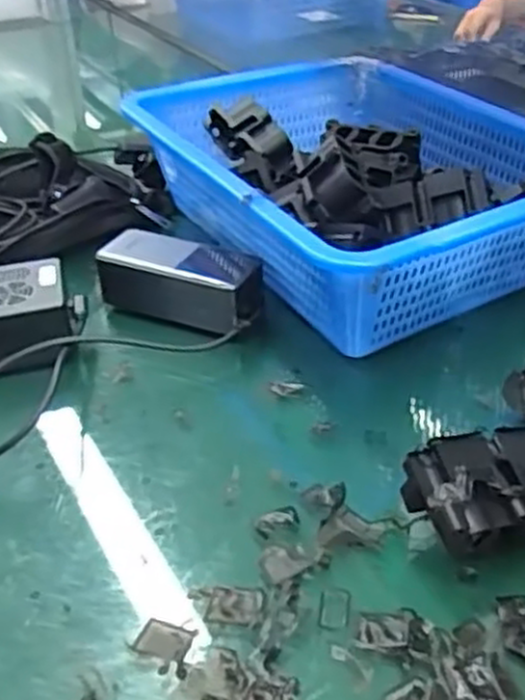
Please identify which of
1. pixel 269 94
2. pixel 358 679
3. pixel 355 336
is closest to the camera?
pixel 358 679

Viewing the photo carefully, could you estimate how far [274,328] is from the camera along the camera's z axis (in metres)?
0.66

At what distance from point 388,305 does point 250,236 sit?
0.15 meters

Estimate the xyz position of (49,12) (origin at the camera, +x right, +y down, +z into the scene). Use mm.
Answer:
(-431, -696, 1571)

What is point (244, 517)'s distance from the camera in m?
0.48

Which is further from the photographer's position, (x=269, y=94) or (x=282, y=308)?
(x=269, y=94)

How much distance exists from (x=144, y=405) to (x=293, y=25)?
120.7cm

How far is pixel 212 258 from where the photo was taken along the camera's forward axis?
646 mm

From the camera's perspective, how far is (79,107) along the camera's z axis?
1909mm

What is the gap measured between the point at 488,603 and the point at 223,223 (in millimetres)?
412

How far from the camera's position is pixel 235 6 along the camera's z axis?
5.144ft

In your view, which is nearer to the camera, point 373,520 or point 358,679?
point 358,679

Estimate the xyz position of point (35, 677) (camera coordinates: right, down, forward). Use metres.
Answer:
(-0.108, 0.157, 0.413)

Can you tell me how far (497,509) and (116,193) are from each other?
0.53 metres

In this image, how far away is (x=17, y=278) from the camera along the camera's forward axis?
628mm

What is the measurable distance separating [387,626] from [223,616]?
0.09m

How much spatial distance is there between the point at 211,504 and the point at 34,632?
4.54 inches

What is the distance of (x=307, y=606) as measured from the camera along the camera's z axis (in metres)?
0.43

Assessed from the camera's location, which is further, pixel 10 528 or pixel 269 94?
pixel 269 94

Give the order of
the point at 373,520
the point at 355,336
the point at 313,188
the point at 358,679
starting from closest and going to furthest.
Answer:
the point at 358,679, the point at 373,520, the point at 355,336, the point at 313,188

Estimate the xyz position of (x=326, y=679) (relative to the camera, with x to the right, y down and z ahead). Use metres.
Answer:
(0.034, 0.159, 0.396)

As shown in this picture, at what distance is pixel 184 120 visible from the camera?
31.61 inches

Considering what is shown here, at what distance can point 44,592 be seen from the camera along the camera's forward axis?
455 mm
